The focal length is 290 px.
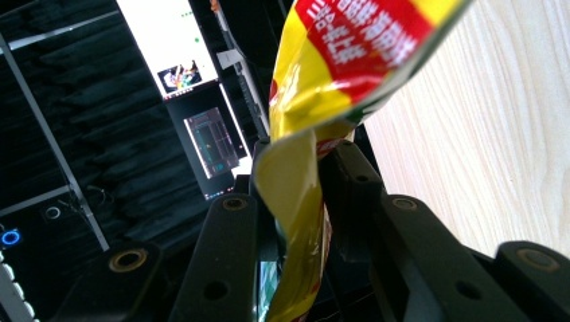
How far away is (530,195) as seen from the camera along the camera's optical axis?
265 millimetres

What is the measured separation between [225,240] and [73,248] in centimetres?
261.7

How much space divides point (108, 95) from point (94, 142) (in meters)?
0.347

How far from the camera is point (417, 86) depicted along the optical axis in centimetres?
36.1

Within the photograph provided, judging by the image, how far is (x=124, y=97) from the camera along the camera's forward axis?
6.610ft

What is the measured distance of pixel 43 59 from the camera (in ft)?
6.457

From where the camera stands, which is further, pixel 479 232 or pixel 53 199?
pixel 53 199

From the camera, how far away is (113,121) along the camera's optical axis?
80.08 inches

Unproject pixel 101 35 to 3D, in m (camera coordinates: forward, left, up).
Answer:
(1.957, 1.233, 0.850)

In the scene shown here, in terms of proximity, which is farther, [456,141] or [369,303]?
[369,303]

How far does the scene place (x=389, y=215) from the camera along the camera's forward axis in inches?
2.78

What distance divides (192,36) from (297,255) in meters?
1.736

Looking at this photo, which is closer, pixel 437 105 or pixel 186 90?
pixel 437 105

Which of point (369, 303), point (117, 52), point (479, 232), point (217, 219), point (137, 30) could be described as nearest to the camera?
point (217, 219)

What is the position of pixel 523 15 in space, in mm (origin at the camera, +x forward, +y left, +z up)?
(211, -175, 106)

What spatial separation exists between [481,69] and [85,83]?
2.370 m

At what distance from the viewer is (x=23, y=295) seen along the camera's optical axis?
2.126 meters

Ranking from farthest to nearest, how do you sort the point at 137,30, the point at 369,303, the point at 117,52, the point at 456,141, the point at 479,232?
the point at 117,52 > the point at 137,30 > the point at 369,303 > the point at 479,232 > the point at 456,141

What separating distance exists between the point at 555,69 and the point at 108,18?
94.53 inches

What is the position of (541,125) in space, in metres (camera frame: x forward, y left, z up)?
(0.230, -0.205, 0.028)

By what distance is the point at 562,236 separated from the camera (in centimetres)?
25.0

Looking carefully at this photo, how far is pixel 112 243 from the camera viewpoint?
7.022 ft

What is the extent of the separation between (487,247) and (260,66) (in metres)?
0.950
